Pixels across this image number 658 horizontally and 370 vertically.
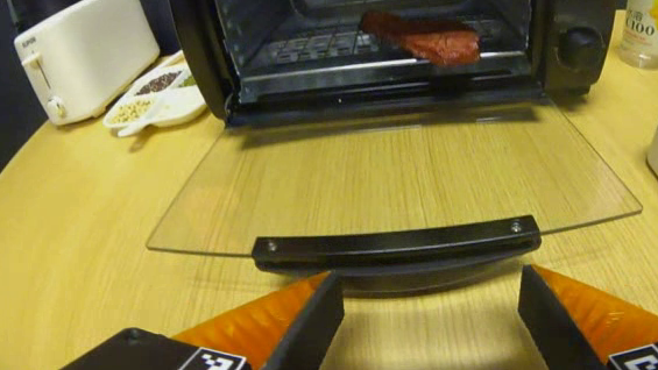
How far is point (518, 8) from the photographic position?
0.225 meters

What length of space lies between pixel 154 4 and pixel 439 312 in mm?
643

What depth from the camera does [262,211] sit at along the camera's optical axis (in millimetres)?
252

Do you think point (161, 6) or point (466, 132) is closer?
point (466, 132)

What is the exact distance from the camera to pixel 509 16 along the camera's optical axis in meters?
0.247

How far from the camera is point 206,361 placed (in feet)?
0.281

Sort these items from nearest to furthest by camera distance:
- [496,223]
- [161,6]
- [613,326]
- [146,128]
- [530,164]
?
[613,326] < [496,223] < [530,164] < [146,128] < [161,6]

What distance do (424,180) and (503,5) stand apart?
19.2cm

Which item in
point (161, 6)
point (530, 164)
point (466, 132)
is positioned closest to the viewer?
point (530, 164)

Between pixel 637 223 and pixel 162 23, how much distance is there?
0.695 meters

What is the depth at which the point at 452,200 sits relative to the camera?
0.218 m

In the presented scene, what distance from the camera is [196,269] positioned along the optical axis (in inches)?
8.93

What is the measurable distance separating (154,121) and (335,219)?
0.245 m

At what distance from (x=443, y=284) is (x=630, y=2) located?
0.349 meters

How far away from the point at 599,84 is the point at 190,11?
361mm

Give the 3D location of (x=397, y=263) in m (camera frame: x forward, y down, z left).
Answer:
(0.168, 0.042, -0.030)

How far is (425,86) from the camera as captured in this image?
0.260 metres

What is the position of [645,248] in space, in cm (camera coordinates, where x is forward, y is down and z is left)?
(15.1, 5.2, -17.1)

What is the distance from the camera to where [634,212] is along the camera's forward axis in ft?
0.549

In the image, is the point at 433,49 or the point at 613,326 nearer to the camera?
the point at 613,326

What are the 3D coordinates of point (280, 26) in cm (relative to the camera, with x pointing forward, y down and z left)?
(37.8, -19.4, 6.3)

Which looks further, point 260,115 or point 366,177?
point 260,115

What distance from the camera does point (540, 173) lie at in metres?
0.212
